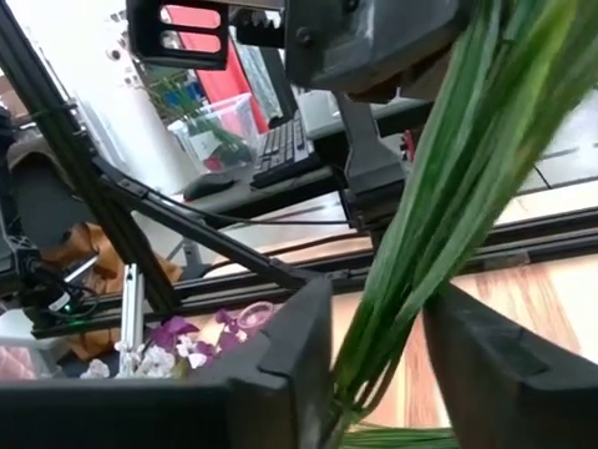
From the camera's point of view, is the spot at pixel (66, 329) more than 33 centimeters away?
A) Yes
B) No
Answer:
A)
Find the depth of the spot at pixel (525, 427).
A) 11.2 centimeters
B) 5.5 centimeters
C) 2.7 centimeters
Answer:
B)
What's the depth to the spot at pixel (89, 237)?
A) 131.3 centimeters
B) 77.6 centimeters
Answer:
A)
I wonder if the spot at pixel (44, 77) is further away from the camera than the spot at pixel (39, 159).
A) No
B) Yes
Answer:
A)
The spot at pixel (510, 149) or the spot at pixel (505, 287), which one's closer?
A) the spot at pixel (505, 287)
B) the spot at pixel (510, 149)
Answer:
B)
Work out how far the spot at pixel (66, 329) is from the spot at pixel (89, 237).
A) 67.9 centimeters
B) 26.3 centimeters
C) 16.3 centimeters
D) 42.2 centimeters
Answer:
A)
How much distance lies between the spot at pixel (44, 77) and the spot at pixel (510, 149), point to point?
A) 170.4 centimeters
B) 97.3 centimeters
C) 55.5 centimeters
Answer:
C)
